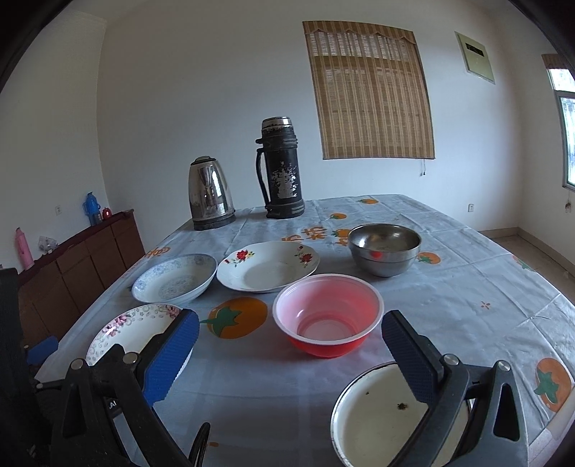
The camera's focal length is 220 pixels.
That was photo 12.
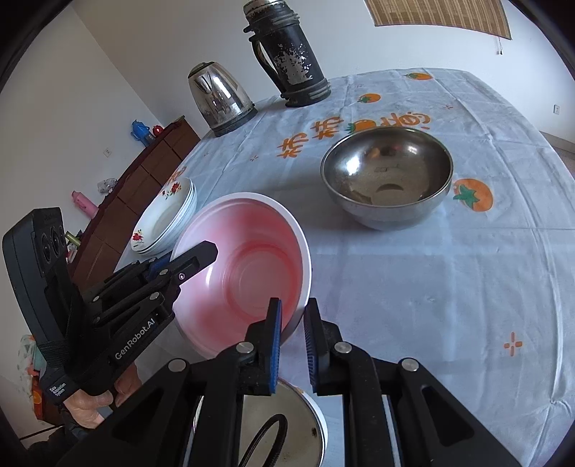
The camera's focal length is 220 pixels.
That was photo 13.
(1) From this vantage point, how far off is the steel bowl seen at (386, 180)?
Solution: It's roughly 210 millimetres from the lens.
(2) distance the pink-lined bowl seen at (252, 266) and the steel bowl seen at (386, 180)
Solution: 163 millimetres or so.
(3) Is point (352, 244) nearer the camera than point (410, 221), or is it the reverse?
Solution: Going with point (410, 221).
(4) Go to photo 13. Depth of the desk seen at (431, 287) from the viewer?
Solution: 158 millimetres from the camera.
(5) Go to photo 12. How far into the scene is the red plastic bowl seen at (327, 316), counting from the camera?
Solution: Roughly 271 millimetres.
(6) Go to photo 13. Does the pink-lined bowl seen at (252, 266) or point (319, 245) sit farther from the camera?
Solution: That would be point (319, 245).
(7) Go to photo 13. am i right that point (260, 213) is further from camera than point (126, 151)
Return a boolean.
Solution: False
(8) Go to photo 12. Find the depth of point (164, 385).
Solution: About 65 millimetres from the camera.
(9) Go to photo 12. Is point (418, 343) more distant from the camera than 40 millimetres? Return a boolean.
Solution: True
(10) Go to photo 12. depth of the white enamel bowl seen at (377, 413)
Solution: Estimated at 142 millimetres.
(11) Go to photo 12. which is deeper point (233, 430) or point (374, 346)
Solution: That's point (374, 346).
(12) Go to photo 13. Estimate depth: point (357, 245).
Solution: It's about 212 millimetres away.
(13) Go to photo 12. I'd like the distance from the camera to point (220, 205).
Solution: It's 726 millimetres away.
